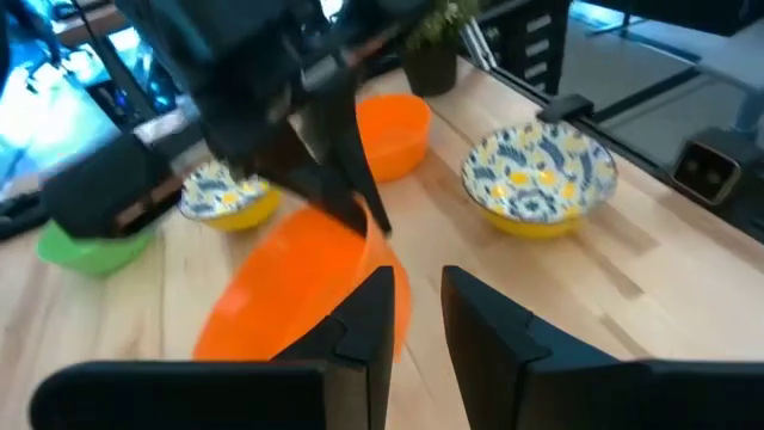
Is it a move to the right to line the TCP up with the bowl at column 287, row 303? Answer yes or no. No.
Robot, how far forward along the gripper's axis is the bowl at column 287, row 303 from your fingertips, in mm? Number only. 101
